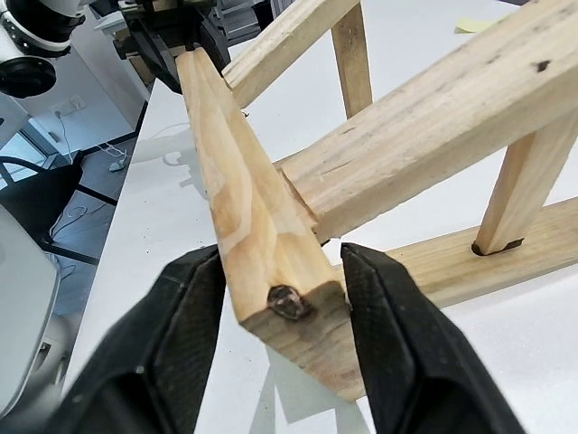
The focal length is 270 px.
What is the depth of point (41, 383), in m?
0.296
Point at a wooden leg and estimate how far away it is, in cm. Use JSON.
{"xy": [535, 160], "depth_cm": 11.1}
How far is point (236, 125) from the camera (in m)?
0.119
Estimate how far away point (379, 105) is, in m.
0.085
